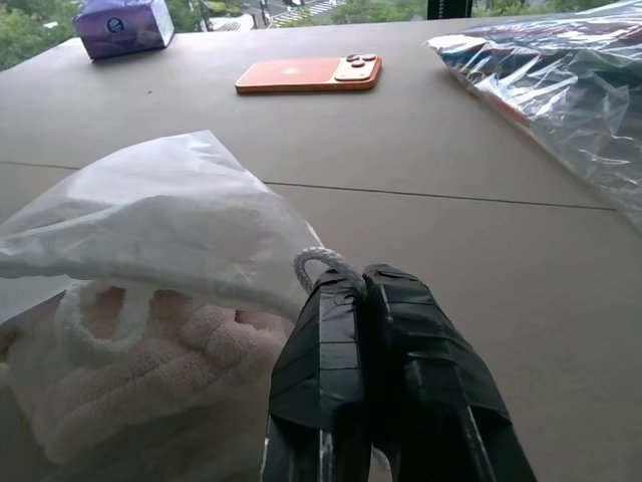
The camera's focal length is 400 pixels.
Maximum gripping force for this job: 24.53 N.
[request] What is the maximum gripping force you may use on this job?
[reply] 24.53 N
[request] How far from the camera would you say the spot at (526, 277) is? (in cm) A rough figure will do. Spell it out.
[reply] Twenty-two centimetres
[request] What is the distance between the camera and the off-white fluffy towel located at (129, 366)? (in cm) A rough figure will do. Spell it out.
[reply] Fifteen centimetres
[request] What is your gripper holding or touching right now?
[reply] The gripper is holding a loop of light grey cord.
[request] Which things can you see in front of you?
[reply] There is an orange phone, a purple box, a translucent white bag with something fluffy and pinkish inside, a clear plastic package and a cord on a grey table.
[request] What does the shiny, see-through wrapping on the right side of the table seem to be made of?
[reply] Clear plastic
